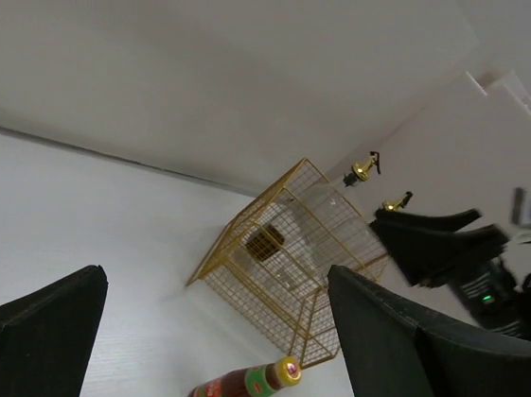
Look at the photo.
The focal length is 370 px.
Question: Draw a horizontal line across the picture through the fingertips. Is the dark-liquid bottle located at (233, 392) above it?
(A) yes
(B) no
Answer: (B) no

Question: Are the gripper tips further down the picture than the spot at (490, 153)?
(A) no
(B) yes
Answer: (B) yes

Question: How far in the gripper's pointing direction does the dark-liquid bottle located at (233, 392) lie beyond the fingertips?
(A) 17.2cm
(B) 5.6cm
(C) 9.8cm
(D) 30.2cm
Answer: (B) 5.6cm

